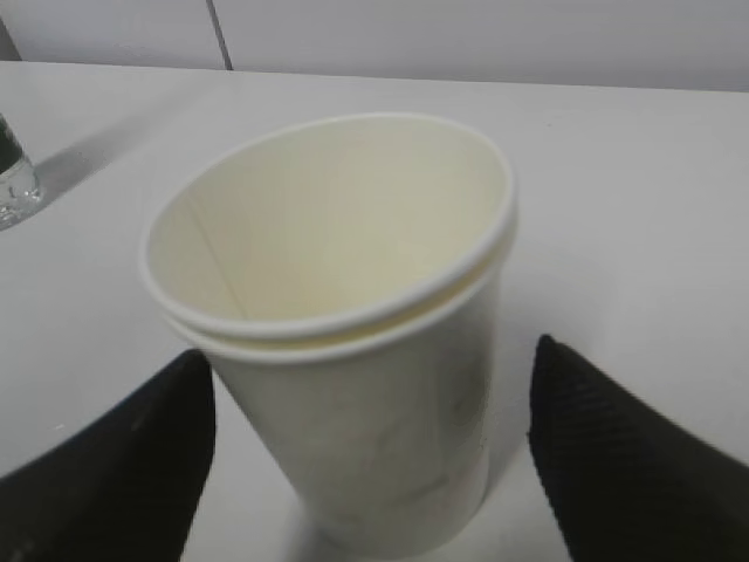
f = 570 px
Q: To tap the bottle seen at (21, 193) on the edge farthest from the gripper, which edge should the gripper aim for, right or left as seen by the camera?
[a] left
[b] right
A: [a]
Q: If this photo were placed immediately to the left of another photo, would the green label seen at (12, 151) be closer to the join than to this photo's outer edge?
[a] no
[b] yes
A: [a]
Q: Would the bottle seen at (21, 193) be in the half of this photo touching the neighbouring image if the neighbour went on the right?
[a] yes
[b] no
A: [b]
